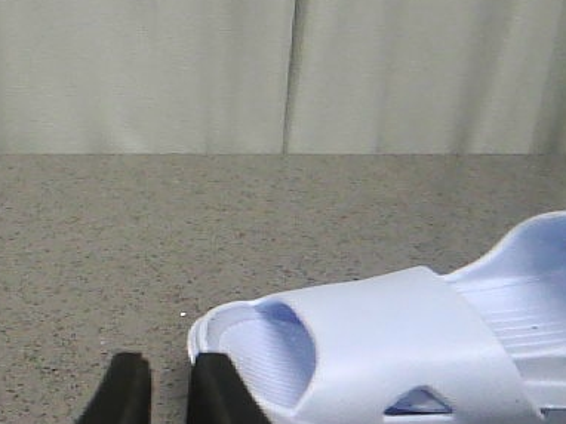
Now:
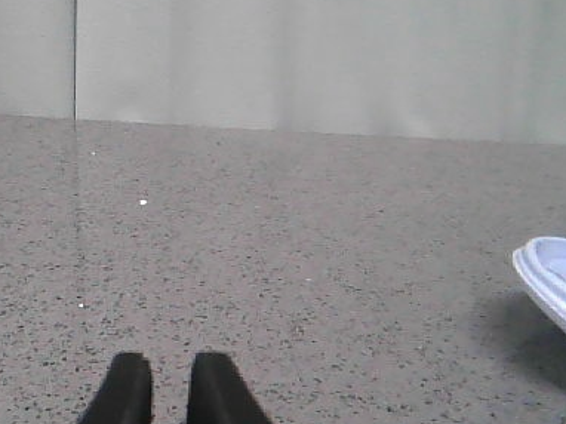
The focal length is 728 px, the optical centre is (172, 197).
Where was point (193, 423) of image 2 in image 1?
on the gripper
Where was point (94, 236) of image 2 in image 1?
out of view
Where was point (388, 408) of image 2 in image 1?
out of view
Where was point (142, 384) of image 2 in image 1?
on the gripper
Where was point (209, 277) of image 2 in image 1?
out of view
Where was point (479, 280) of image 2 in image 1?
[171, 338]
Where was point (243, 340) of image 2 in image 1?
out of view
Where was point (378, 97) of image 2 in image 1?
[90, 114]
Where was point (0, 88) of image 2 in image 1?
out of view
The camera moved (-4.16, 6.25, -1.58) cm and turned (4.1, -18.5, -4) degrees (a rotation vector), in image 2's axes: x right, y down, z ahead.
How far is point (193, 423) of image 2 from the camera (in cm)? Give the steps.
In image 1: it moves with the camera, so can't triangulate
Depth ≈ 10.1 cm
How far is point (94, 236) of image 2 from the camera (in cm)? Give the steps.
In image 1: out of view, so can't triangulate
Depth ≈ 41.1 cm
